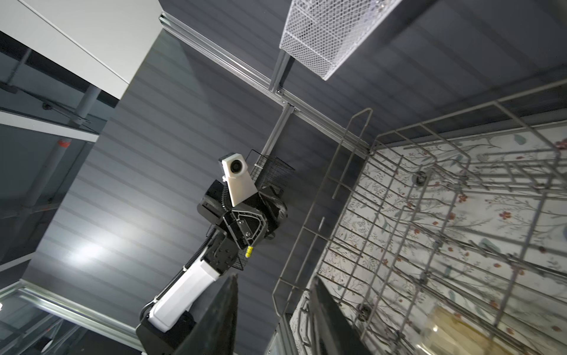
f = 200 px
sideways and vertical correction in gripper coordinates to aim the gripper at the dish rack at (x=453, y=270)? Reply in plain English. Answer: Move the gripper 31.5 cm to the right and 21.1 cm down.
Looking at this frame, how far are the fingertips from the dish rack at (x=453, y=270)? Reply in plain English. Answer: Roughly 42.2 cm.
